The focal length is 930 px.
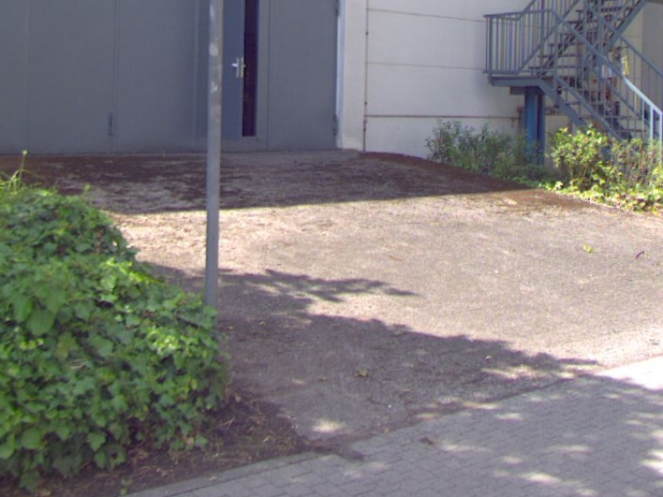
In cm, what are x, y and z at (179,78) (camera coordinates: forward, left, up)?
(1156, 193, 207)

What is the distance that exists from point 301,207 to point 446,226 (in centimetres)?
130

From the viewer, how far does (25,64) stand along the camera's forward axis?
10.3 metres

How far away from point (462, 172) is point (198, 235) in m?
4.98

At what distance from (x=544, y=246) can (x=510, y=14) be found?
7.64 m

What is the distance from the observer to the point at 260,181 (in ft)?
31.4

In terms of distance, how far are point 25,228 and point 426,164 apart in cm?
745

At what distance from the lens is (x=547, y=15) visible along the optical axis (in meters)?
15.9

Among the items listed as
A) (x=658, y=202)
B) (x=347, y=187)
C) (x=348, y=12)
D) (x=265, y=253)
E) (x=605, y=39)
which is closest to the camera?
(x=265, y=253)

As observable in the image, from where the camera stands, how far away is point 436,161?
11.9 m

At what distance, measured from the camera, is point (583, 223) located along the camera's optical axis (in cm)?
904

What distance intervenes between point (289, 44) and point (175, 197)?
4906mm

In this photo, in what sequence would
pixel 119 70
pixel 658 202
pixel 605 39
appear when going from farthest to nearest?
pixel 605 39
pixel 119 70
pixel 658 202

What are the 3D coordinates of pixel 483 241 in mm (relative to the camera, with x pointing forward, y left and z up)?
(7900, -1260, 70)

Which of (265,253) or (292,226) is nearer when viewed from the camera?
(265,253)

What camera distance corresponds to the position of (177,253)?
21.5 ft

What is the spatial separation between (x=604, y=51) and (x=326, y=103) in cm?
470

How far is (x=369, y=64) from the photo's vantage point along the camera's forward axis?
44.2 ft

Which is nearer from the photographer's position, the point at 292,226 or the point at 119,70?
the point at 292,226

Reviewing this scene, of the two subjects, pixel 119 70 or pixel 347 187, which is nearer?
pixel 347 187

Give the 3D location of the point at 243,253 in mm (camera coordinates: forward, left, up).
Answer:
(6765, 636, -29)

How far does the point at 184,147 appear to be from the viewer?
11.7m

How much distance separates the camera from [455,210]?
9.05 m
